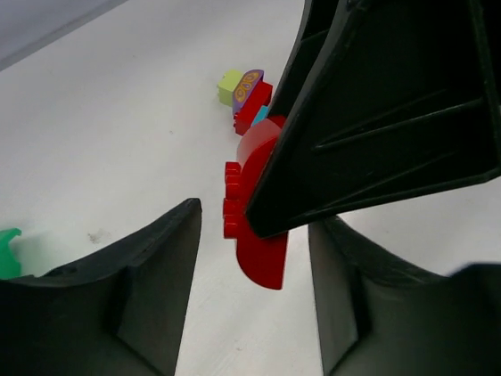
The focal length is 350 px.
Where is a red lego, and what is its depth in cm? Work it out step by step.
Pixel: (261, 95)
Opposite edges: (236, 131), (269, 84)
Size in the image = √((269 - 236)² + (131 - 84)²) = 57 px
Physical size ≈ 6.9 cm
Depth = focal length · physical size / size in the image = 350 · 6.9 / 57 = 42.4 cm
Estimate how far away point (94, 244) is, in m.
0.345
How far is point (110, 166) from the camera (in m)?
0.384
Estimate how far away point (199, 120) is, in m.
0.420
